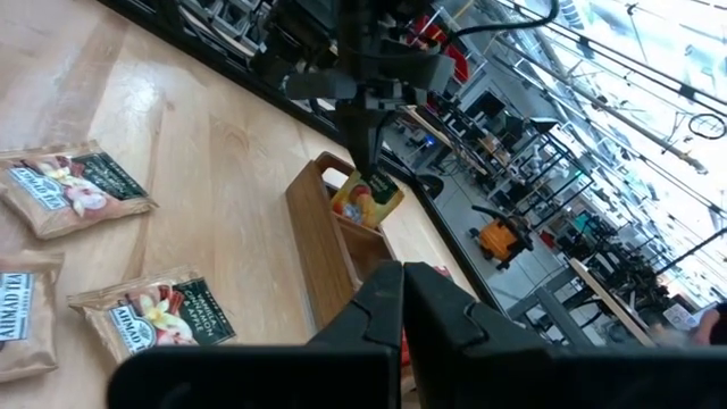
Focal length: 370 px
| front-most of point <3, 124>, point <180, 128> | Point <3, 124> |
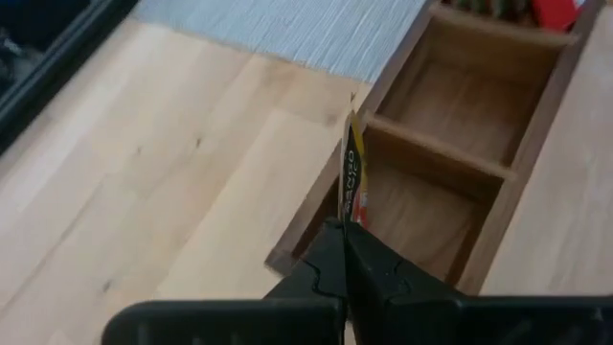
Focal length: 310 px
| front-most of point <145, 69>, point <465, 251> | Point <465, 251> |
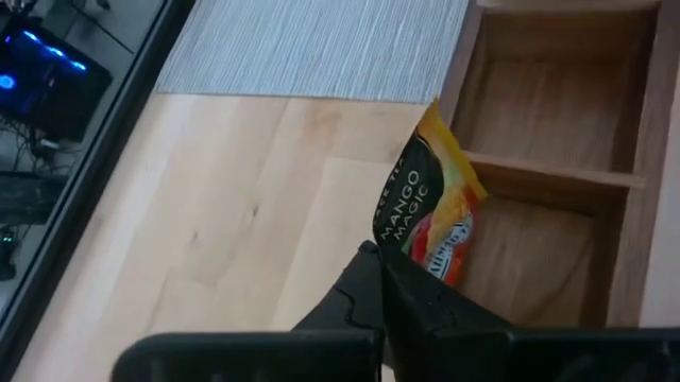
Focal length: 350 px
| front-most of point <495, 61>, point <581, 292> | Point <581, 292> |
